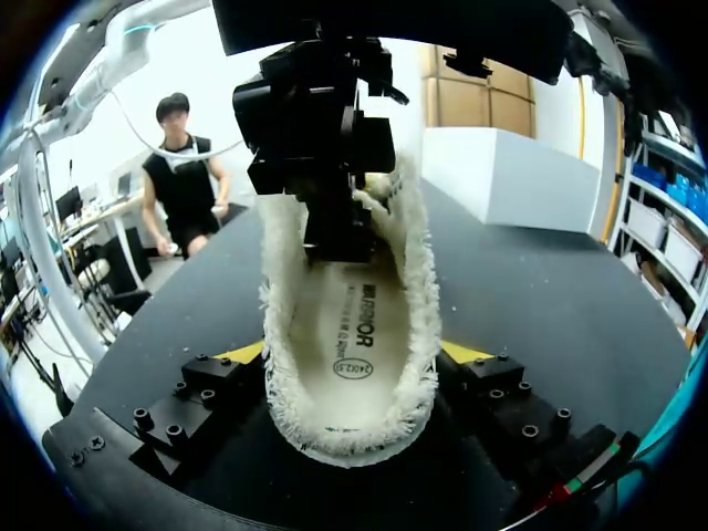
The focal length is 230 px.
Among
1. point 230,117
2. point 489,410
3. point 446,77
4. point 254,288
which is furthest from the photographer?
point 230,117

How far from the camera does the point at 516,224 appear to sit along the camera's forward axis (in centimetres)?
30.0

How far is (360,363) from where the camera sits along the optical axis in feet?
0.325

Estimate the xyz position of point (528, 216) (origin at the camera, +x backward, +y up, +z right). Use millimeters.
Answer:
(-292, 73, 274)

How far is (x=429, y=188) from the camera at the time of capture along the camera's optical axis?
0.490m

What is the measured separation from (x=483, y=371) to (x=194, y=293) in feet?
0.720

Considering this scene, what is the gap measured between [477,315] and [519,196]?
24.4 cm

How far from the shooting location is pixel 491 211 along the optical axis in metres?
0.294

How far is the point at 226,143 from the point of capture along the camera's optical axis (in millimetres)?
1295

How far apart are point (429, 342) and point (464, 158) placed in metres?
0.379

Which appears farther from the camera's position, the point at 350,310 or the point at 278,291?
the point at 350,310

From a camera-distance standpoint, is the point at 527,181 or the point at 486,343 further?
the point at 527,181

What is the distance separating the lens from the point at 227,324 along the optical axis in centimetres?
14.5

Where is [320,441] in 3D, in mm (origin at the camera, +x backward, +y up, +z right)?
(-58, -57, -11)

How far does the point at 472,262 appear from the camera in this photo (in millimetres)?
213

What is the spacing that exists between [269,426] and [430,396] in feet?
0.251

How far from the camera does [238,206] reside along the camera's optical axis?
1.215m
